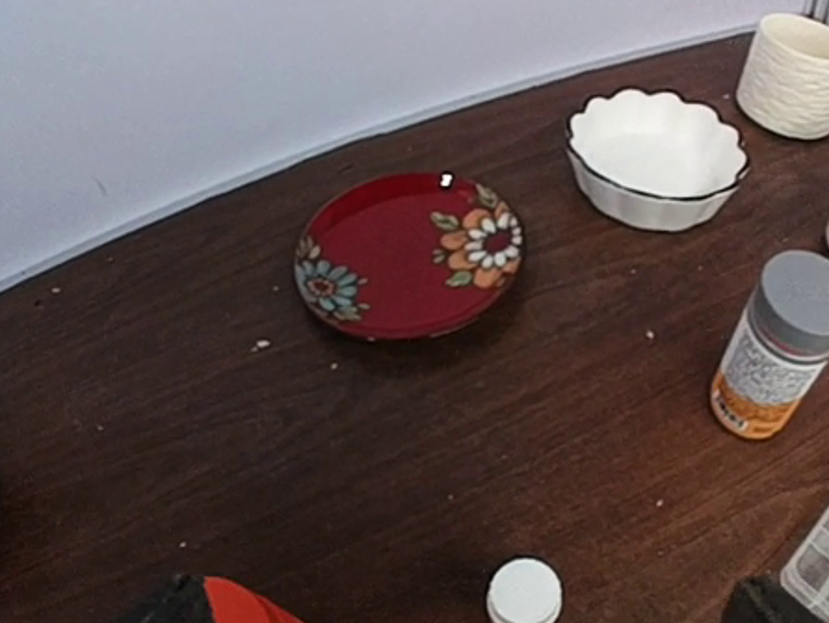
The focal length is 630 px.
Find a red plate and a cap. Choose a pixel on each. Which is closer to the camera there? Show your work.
Red plate: pixel (411, 251), depth ≈ 43.4 cm
Cap: pixel (526, 586), depth ≈ 23.9 cm
Comparison: 23.9 < 43.4
Closer: cap
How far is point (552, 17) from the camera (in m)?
0.569
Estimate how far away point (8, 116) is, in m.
0.392
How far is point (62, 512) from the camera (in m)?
0.324
